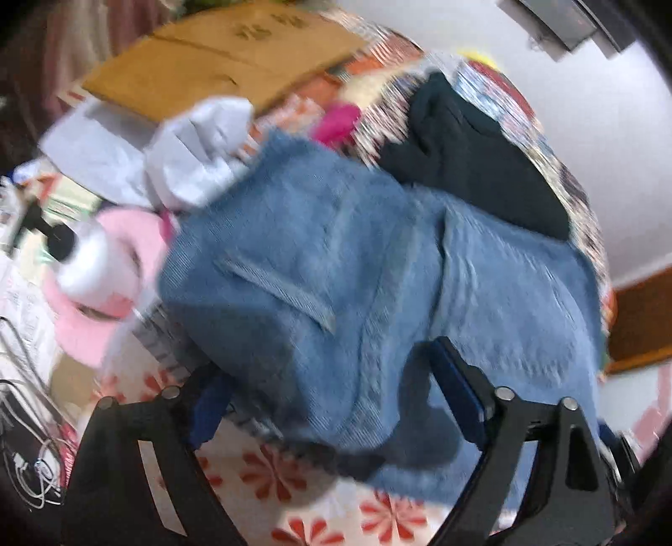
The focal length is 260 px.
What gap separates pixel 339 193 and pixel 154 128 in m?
0.262

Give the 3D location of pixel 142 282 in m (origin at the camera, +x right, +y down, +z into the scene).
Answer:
(-0.202, 0.011, 0.213)

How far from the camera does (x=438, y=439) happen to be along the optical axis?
95 millimetres

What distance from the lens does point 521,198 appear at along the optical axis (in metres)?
0.244

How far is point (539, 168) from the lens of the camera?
381mm

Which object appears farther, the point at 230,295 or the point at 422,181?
the point at 422,181

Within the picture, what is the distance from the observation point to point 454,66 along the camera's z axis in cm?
41.0

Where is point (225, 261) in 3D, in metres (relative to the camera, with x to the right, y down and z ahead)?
(-0.047, -0.004, 0.102)

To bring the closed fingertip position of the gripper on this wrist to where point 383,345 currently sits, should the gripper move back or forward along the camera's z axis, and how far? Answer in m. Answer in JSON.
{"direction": "back", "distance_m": 0.027}

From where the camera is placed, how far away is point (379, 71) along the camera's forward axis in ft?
1.295

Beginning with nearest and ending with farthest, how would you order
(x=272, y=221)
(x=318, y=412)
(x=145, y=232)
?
(x=318, y=412), (x=272, y=221), (x=145, y=232)

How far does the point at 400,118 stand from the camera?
0.999 feet

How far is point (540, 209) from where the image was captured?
239mm

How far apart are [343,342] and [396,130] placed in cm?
28.7

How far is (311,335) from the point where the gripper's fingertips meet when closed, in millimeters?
35

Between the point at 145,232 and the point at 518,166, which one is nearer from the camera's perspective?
the point at 145,232

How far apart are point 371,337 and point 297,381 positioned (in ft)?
0.120

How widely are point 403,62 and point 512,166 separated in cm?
45.2

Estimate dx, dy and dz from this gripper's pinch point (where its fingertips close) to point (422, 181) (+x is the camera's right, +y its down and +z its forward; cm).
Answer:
(8.6, -12.5, 10.7)

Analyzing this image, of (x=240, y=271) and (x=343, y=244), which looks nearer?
(x=240, y=271)

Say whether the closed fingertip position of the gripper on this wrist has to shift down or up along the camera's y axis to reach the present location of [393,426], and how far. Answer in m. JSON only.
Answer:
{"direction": "down", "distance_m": 0.033}

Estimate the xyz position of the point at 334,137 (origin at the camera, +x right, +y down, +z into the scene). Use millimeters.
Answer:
(-2, -129, 226)

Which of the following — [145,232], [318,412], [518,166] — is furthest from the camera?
[518,166]

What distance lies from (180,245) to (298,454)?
0.415 ft

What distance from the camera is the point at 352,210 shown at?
13.4cm

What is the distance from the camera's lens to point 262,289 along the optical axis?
4.01 inches

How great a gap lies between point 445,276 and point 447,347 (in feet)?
0.149
